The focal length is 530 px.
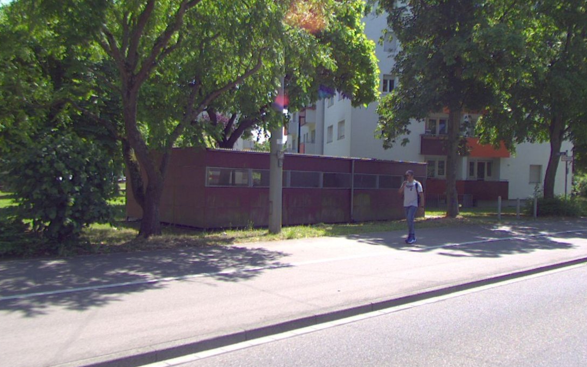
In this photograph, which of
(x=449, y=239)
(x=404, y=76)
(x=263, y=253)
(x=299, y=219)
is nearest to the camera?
(x=263, y=253)

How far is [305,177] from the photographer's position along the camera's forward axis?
17489mm

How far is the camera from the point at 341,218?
1878 centimetres

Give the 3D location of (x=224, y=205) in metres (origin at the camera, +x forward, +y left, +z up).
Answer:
(15.21, 2.00, -0.62)

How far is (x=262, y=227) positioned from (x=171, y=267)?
28.5ft

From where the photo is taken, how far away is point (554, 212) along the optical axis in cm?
2471

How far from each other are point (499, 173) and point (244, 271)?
31513 millimetres

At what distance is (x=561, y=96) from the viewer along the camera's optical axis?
867 inches

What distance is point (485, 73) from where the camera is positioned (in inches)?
776

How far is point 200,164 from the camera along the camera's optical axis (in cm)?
1487

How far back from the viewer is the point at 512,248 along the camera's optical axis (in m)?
12.4

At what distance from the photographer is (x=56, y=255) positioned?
339 inches

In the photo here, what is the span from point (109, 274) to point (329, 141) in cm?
3379

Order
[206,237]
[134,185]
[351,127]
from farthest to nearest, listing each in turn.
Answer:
[351,127] → [206,237] → [134,185]

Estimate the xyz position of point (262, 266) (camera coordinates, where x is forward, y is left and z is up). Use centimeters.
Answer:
(866, 52, -131)

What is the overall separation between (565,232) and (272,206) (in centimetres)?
919

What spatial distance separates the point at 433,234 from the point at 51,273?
1009 centimetres

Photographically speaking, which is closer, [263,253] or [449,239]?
[263,253]

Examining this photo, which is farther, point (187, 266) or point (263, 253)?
point (263, 253)

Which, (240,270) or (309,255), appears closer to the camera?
(240,270)

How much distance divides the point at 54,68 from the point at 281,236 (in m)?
14.9

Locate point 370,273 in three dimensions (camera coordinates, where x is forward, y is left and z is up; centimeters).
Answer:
(842, -118, -136)

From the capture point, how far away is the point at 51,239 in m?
8.82
